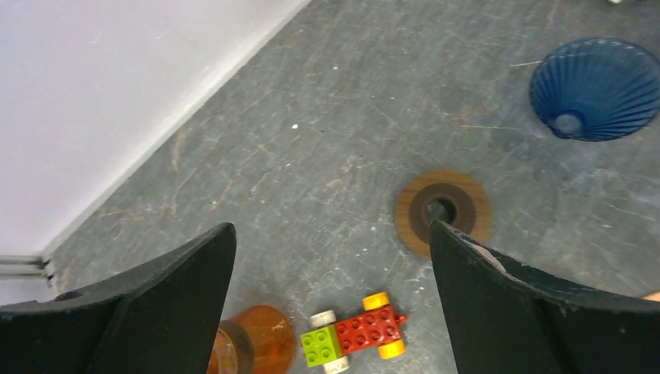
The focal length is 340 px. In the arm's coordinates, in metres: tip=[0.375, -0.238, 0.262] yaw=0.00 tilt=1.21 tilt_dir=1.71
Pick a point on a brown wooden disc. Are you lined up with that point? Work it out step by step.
Brown wooden disc: pixel (447, 186)
Going straight down, the gripper lands at: (408, 266)
Offset right in the picture ≈ 0.050 m
Offset up in the picture ≈ 0.082 m
Picture right, in the arm's axes = (cos(yaw), sin(yaw)) = (cos(0.00), sin(0.00)) = (1.000, 0.000)
Picture up, in the arm's axes = (-sin(yaw), cos(yaw)) = (0.000, 1.000)
Move = offset right × picture right + offset up × picture up = 0.050 × (1.000, 0.000) + 0.082 × (0.000, 1.000) = (0.050, 0.082) m
Goal = tip + move = (0.375, -0.238) + (0.050, 0.082) = (0.425, -0.156) m
Distance to move = √(0.050² + 0.082²) = 0.096 m
Lined up (within 0.02 m)? 0.096 ≥ 0.02, so no
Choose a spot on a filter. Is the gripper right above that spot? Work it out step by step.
Filter: pixel (595, 89)
Going straight down, the gripper lands at: (408, 266)
Offset right in the picture ≈ 0.193 m
Offset up in the picture ≈ 0.156 m
Picture right, in the arm's axes = (cos(yaw), sin(yaw)) = (cos(0.00), sin(0.00)) = (1.000, 0.000)
Picture up, in the arm's axes = (-sin(yaw), cos(yaw)) = (0.000, 1.000)
Move = offset right × picture right + offset up × picture up = 0.193 × (1.000, 0.000) + 0.156 × (0.000, 1.000) = (0.193, 0.156) m
Goal = tip + move = (0.375, -0.238) + (0.193, 0.156) = (0.568, -0.082) m
Distance to move = √(0.193² + 0.156²) = 0.248 m
Lined up (within 0.02 m)? 0.248 ≥ 0.02, so no
